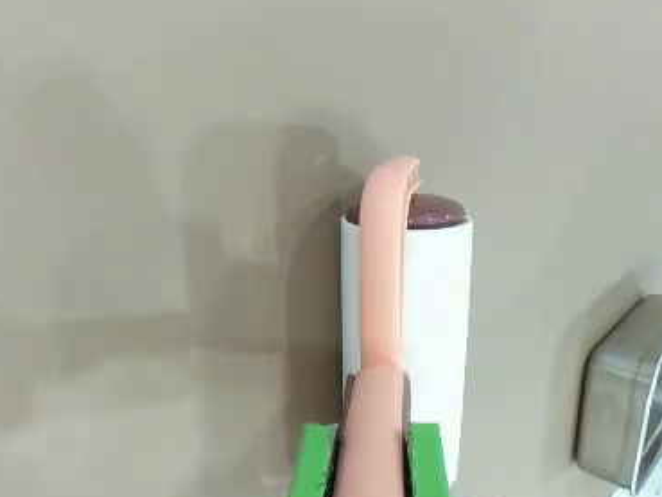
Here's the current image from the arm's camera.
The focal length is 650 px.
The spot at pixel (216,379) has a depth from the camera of 20 centimetres.
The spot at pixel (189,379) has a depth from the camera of 19 centimetres.
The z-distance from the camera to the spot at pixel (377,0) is 23 centimetres.
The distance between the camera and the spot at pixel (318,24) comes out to 21 centimetres.
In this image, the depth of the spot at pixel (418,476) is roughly 13 centimetres.
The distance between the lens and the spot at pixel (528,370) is 37 centimetres.
